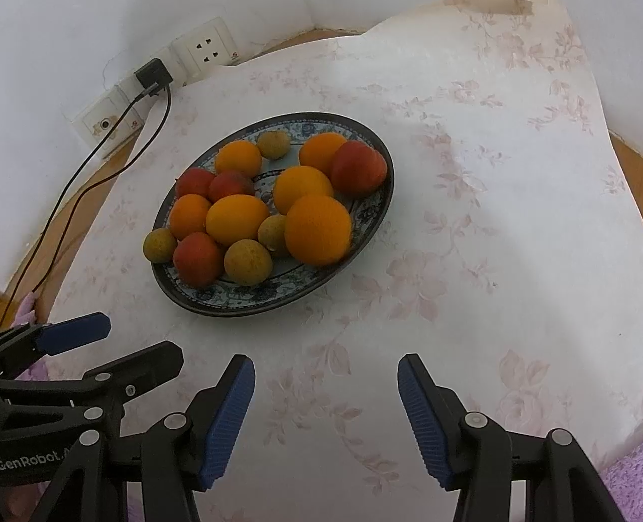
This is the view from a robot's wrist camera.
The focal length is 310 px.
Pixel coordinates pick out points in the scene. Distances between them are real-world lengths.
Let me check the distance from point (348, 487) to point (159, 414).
About 11.9 cm, straight-line.
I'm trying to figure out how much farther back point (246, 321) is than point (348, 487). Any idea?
About 5.9 cm further away.
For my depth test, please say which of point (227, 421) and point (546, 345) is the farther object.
Point (546, 345), I'd say.
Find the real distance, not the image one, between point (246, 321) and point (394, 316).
I'd say 8.3 cm.
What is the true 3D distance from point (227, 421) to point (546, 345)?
~14.6 cm
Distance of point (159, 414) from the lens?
The camera is 15.3 cm from point (159, 414).
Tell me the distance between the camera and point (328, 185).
16.9 cm or so.
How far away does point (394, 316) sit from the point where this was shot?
Point (394, 316) sits about 15.0 cm away.
